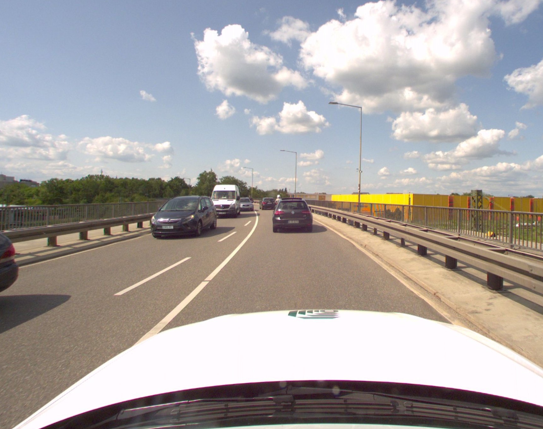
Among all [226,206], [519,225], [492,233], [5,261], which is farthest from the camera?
[226,206]

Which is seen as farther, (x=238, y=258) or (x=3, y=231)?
(x=238, y=258)

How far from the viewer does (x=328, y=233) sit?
12370mm

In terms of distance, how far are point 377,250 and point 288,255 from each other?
237 cm

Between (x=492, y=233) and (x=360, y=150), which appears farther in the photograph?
(x=360, y=150)

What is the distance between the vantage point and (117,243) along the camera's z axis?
1132cm

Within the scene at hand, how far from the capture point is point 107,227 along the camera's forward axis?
12.5m

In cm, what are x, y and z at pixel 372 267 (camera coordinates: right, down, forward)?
(213, 109, 630)

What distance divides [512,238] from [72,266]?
10807 millimetres

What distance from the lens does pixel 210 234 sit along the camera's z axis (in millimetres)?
13182

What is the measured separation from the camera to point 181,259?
8.08 meters

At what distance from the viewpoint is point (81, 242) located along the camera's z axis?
10998mm

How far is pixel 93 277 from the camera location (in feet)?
21.6

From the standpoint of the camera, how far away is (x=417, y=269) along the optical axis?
5636 mm

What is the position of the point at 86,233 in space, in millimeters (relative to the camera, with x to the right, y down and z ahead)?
(-6272, 599, 11569)

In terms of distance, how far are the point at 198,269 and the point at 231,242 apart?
3.86m

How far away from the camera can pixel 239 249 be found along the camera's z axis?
9267 mm

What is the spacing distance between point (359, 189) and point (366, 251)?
53.0 feet

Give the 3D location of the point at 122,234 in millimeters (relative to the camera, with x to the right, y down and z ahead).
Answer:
(-5896, 742, 13371)

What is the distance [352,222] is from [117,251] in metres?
9.81

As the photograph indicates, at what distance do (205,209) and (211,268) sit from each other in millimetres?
7226

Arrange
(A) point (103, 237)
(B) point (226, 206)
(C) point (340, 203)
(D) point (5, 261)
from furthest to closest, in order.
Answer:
(C) point (340, 203) → (B) point (226, 206) → (A) point (103, 237) → (D) point (5, 261)

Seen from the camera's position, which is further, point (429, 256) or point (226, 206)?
point (226, 206)
